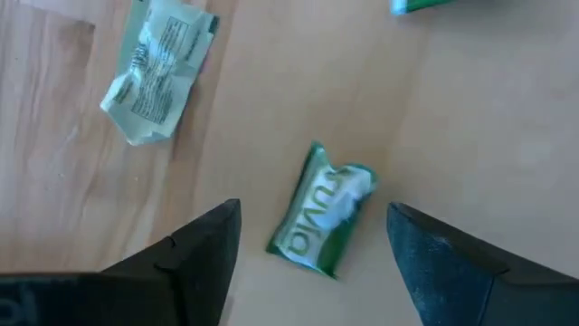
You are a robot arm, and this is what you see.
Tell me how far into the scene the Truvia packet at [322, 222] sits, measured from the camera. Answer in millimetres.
Approx. 118 millimetres.
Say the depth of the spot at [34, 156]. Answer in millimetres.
Approx. 126 millimetres.
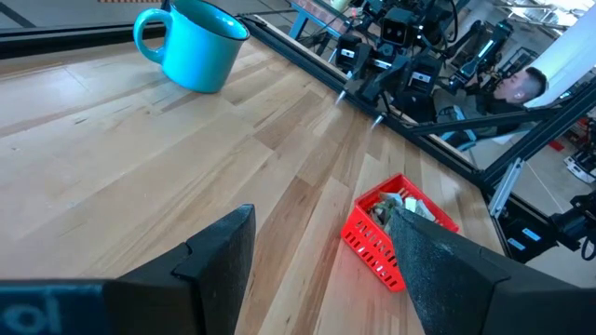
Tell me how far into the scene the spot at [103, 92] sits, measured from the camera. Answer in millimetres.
Approx. 350 millimetres.
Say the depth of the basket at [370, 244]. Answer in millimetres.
Approx. 340 millimetres.
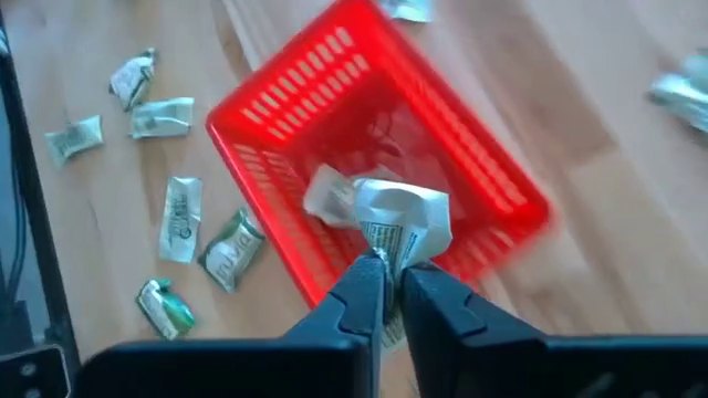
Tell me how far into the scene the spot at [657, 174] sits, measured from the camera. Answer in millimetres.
Approx. 186 millimetres.
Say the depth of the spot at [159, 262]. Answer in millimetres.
Approx. 270 millimetres.
